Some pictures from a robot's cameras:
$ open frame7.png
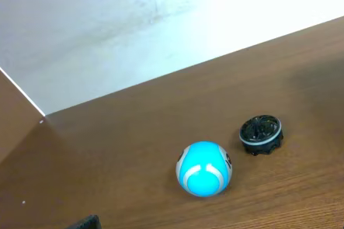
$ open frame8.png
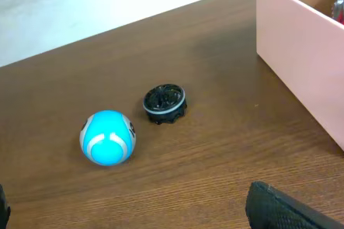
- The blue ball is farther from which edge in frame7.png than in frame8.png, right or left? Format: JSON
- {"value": "left"}
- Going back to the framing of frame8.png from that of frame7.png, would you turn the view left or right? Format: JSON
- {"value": "right"}
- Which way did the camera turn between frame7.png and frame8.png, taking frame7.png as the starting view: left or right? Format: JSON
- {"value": "right"}
